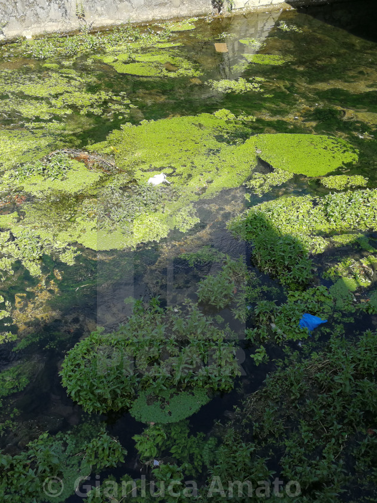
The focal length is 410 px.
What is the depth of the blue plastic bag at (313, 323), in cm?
324.8
